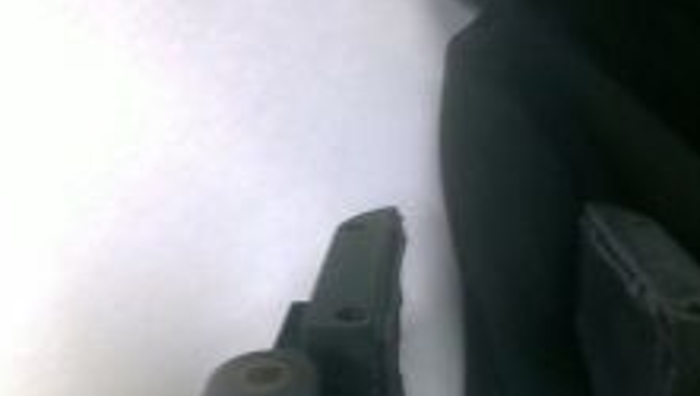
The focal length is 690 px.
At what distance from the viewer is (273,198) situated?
0.13 m

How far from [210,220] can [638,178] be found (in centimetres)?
7.5

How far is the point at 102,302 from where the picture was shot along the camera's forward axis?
0.405ft

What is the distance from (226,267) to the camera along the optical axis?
0.12m

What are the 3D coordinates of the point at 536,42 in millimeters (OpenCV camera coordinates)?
(35, -29, 125)

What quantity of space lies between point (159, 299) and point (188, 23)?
0.06 m

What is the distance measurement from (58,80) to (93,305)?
5.1cm

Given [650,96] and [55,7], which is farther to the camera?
[55,7]

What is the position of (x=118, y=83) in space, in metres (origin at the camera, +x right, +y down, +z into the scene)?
(-0.046, -0.023, 0.146)

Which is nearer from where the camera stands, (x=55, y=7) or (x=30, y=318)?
(x=30, y=318)

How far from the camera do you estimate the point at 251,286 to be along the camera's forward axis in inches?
4.78

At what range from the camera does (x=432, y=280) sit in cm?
9.9

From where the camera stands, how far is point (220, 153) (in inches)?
5.32

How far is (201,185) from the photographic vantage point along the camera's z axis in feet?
0.43

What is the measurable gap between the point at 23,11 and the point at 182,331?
85mm

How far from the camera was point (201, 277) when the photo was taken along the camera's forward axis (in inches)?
4.86

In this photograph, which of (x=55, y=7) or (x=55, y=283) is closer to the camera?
(x=55, y=283)

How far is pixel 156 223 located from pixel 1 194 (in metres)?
0.03

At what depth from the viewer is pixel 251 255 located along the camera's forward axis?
124 mm

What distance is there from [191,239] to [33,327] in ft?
0.10

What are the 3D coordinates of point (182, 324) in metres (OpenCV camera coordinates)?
(-0.028, 0.022, 0.119)
